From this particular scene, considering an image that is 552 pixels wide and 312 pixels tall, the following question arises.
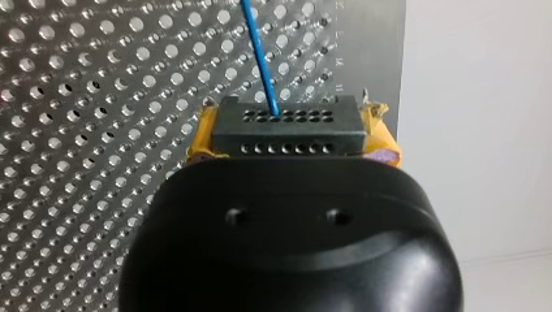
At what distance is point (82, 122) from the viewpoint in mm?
296

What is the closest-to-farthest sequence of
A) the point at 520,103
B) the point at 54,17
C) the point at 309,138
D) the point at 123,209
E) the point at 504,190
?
the point at 309,138 < the point at 54,17 < the point at 123,209 < the point at 520,103 < the point at 504,190

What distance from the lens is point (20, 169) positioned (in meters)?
0.305

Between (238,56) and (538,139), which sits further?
(538,139)

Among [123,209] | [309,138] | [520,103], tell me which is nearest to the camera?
[309,138]

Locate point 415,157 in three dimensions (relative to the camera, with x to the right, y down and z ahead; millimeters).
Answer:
(412, -7, 1144)

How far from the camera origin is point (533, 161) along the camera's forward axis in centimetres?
119.9

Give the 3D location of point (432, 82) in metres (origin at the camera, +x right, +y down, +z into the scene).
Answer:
(0.424, -0.209, 1.053)

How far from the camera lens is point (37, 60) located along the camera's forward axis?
273 mm

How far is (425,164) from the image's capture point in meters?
1.157

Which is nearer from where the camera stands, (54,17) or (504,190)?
(54,17)

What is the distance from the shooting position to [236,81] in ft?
0.968

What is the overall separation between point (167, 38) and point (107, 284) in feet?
0.759

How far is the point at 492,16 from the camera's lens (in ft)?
3.274

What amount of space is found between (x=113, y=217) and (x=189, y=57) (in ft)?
0.499

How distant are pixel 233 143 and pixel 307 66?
19.2 centimetres

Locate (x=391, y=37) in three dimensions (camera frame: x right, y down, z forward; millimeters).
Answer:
(87, -93, 294)

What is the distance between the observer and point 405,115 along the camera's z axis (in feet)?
3.558

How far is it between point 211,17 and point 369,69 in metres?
0.124

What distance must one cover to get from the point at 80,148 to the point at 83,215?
6.1cm

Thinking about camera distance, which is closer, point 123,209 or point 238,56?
point 238,56

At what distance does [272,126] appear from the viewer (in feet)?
0.403

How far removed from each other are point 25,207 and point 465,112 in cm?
108.8
